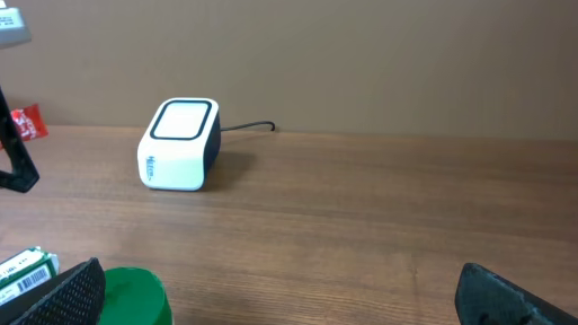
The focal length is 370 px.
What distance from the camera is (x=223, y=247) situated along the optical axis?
38.4 centimetres

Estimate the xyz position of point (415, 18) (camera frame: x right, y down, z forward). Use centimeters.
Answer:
(18.4, -21.0, 52.8)

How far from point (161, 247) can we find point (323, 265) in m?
0.170

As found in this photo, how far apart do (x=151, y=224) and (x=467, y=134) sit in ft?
1.644

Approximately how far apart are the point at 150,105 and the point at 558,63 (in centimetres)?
65.8

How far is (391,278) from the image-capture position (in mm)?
344

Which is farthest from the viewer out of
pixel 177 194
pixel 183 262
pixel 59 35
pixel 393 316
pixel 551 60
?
pixel 59 35

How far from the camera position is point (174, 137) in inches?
18.59

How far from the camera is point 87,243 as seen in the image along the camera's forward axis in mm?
392

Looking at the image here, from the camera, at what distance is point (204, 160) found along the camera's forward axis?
0.470 metres

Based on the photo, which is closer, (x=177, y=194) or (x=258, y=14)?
(x=177, y=194)

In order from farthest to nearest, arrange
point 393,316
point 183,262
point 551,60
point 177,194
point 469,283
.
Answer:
point 551,60 > point 177,194 > point 183,262 > point 393,316 > point 469,283

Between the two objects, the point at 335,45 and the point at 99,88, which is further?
the point at 99,88

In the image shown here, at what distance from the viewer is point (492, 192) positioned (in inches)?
18.32

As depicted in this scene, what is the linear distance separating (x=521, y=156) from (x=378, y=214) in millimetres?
278

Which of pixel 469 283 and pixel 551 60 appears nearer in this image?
pixel 469 283

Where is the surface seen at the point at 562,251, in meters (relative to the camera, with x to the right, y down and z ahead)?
(0.272, 0.088, 0.371)

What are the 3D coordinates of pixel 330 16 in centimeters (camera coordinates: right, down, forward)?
(6.2, -22.0, 54.1)

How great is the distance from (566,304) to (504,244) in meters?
0.075

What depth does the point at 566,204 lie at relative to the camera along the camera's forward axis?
0.439 m

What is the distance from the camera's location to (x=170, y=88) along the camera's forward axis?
2.077 ft

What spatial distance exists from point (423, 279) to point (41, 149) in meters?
0.611

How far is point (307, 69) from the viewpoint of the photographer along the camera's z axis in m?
0.586
